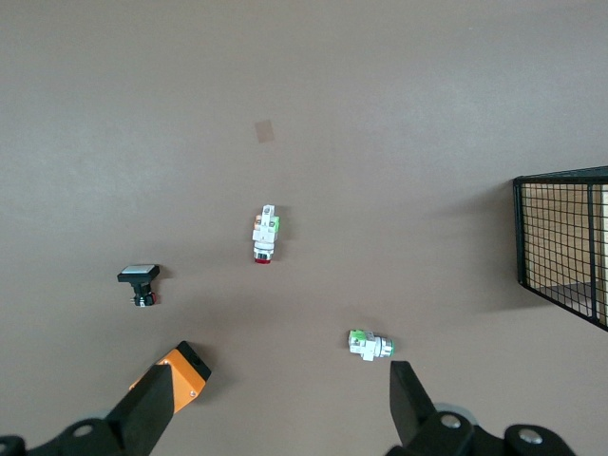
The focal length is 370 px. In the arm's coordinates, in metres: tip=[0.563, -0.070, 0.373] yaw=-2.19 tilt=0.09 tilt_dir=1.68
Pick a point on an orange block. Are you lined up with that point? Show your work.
Orange block: at (180, 376)
Going straight down, the gripper lands at: (317, 236)
Error right in the image ≈ -0.194 m
Error up in the image ≈ -0.190 m
Image right, in the arm's axes = (cos(yaw), sin(yaw)) = (cos(-2.19), sin(-2.19)) = (-0.580, -0.814)
Image up, in the arm's axes = (-sin(yaw), cos(yaw)) = (0.814, -0.580)
Move = error right × image right + error up × image up = -0.194 × (-0.580, -0.814) + (-0.190) × (0.814, -0.580) = (-0.042, 0.268) m
Goal = tip + move = (0.563, -0.070) + (-0.042, 0.268) = (0.521, 0.198) m
Length of the move = √((-0.042)² + 0.268²) = 0.271 m
Lined up (within 0.02 m)? 0.271 ≥ 0.02, so no
